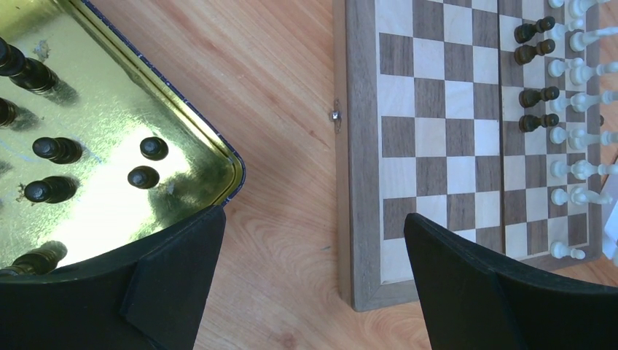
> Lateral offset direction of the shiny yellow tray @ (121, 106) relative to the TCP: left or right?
Left for the shiny yellow tray @ (121, 106).
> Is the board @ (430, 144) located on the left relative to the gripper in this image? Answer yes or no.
no
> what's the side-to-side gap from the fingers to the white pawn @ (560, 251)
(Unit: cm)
23.1 cm right, more or less.
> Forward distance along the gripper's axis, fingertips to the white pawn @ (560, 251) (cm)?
About 5.8 cm.
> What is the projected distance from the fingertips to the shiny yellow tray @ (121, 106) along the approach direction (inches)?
Around 2.9 in forward.
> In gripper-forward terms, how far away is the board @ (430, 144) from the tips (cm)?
Roughly 10.0 cm ahead of the tips.
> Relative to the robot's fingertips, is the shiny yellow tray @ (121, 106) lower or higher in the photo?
The shiny yellow tray @ (121, 106) is higher in the photo.
